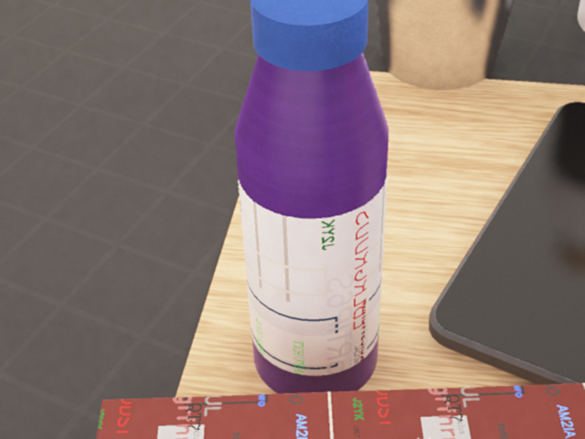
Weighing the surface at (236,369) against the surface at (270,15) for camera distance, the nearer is the surface at (270,15).
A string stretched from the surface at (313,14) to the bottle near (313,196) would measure 0.05 m.
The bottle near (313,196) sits 0.25 m from the camera.
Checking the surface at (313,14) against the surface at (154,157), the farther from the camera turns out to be the surface at (154,157).
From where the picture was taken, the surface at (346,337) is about 0.30 m away.
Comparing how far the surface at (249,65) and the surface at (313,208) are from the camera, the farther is the surface at (249,65).
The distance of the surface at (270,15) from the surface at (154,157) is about 0.20 m.
